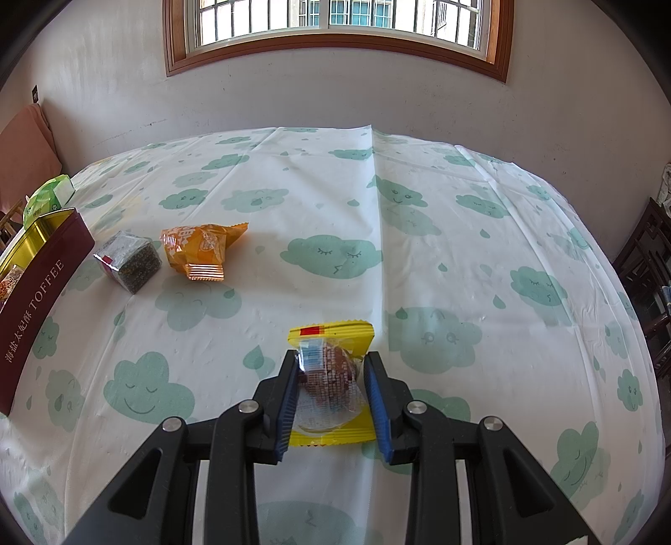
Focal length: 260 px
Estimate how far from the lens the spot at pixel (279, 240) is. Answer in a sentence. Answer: The camera is separated from the spot at pixel (279, 240) by 193 mm.
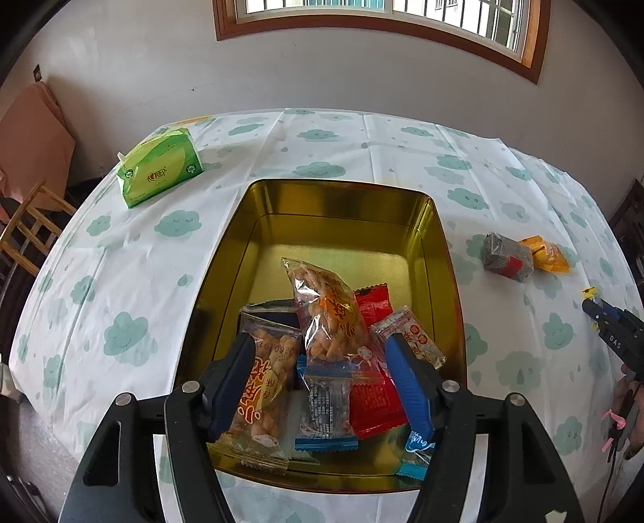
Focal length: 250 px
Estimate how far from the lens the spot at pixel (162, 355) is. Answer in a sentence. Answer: The camera is separated from the spot at pixel (162, 355) by 177 mm.
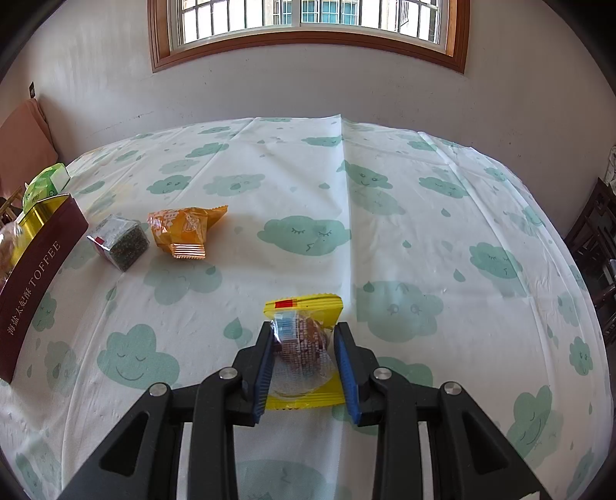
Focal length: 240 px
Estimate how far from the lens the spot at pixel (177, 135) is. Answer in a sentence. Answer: The camera is separated from the spot at pixel (177, 135) by 385 mm.
